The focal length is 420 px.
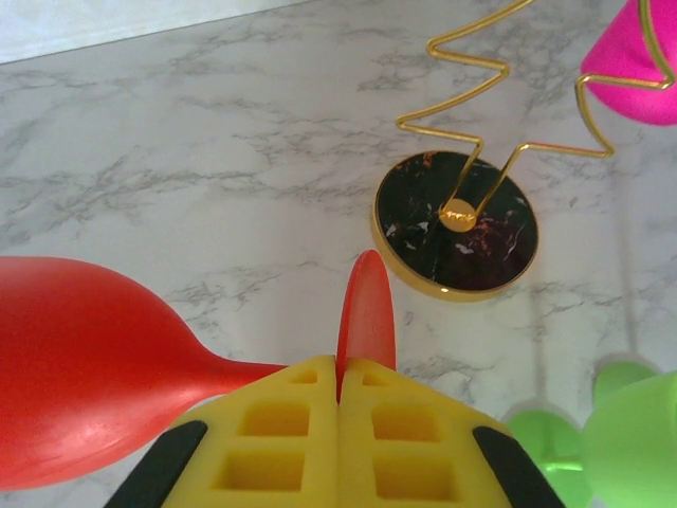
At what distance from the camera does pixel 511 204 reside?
0.39m

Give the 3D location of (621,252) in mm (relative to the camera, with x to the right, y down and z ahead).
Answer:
(279, 0, 402)

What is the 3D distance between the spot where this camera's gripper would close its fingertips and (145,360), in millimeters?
64

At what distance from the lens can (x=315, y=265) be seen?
1.199ft

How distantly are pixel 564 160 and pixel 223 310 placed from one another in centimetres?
39.0

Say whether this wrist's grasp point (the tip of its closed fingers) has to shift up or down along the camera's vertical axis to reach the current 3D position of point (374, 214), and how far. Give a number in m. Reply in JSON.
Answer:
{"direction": "up", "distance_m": 0.064}

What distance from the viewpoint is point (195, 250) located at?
1.185ft

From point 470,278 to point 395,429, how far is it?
0.30 m

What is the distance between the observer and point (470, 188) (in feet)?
1.29

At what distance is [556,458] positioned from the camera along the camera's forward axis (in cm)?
30.4

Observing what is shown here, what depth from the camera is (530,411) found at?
1.060 ft

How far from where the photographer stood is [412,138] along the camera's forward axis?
446 millimetres

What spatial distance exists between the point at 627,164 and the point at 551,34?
224mm

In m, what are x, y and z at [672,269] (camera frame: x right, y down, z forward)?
(0.326, 0.017, 0.398)

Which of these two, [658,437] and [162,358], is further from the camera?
[658,437]

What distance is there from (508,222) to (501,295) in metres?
0.07

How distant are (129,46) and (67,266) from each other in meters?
0.44

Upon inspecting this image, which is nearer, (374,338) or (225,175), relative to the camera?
(374,338)

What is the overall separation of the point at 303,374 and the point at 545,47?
0.61m

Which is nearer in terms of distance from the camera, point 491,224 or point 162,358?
point 162,358

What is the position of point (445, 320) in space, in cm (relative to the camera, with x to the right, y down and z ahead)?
(9.3, 5.8, 35.3)

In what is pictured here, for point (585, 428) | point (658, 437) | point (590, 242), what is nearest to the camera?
point (658, 437)

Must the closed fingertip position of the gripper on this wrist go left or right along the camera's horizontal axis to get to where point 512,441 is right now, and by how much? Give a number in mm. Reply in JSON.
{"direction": "right", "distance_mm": 25}

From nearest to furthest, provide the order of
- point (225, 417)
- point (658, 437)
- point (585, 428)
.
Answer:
1. point (225, 417)
2. point (658, 437)
3. point (585, 428)

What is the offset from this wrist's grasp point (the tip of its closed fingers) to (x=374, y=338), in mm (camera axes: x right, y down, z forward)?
(9, -7, 17)

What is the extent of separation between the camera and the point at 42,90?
0.43 metres

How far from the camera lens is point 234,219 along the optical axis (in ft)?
1.24
